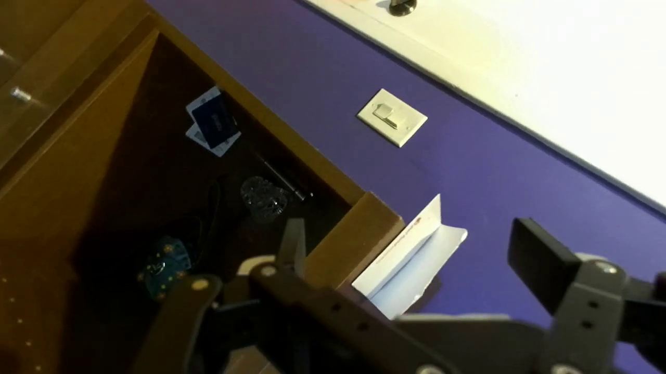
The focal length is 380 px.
Query: From the camera's viewpoint, is the spot at (510, 182) closer in than the spot at (383, 263)? (yes/no)
Result: No.
Query: From the camera's viewpoint, is the spot at (202, 283) closer in than the spot at (477, 185)? (yes/no)
Result: Yes.
Query: What depth does the camera see the spot at (621, 128) at?
Result: Close to 26.6 in.
Query: Camera-to-spot at (271, 200) range?
Result: That's 29.0 in.
